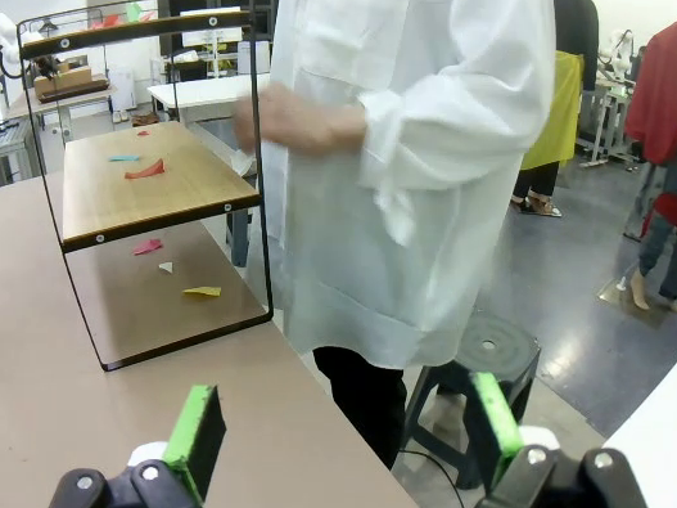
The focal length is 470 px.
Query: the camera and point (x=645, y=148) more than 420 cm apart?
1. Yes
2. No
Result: 2. No
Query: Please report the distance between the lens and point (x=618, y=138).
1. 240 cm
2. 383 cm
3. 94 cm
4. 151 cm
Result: 2. 383 cm
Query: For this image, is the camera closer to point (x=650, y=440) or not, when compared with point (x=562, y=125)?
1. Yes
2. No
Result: 1. Yes
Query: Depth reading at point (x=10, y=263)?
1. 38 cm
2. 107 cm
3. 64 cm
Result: 3. 64 cm
